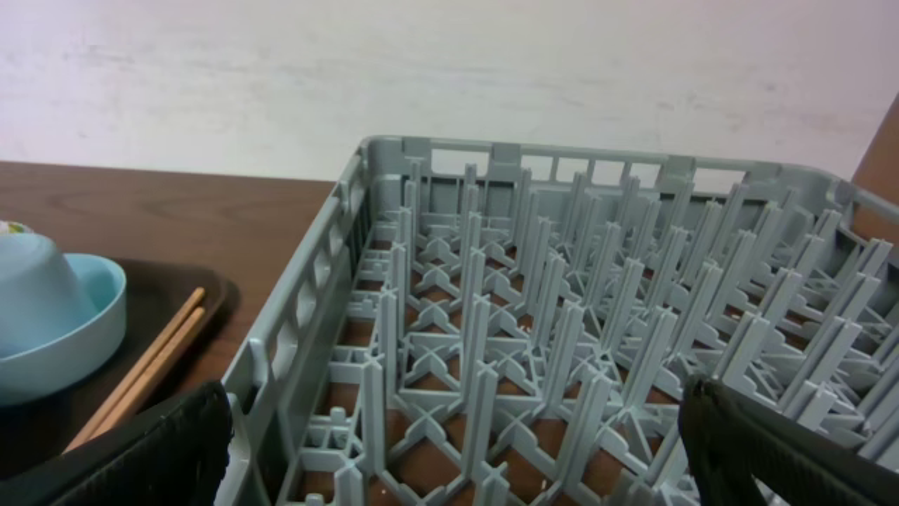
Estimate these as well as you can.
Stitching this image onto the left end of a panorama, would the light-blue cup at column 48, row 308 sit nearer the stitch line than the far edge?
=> no
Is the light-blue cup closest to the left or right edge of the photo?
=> left
